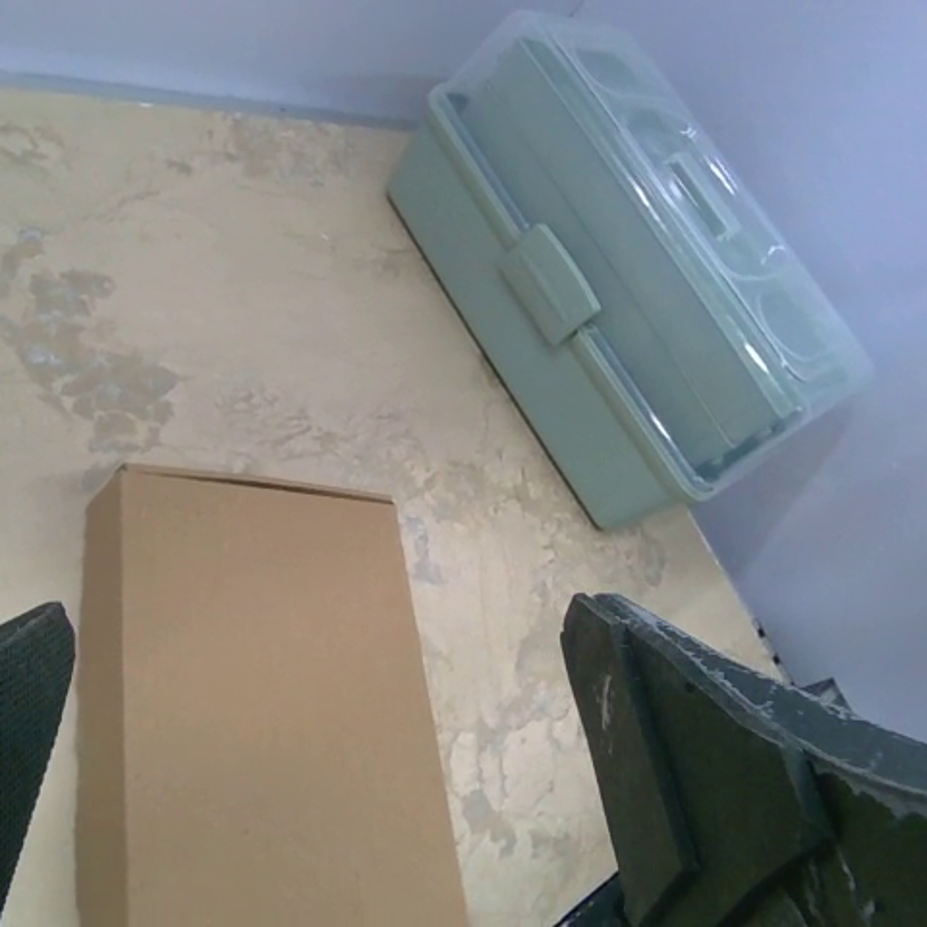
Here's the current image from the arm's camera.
Imagine wiping the image blank with a sideways stroke beginning at the right border. Does the lid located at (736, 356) vanish ahead of the centre point? -> yes
If this photo were rotated a quarter turn clockwise, which part would the lid end up in, bottom or top? -> bottom
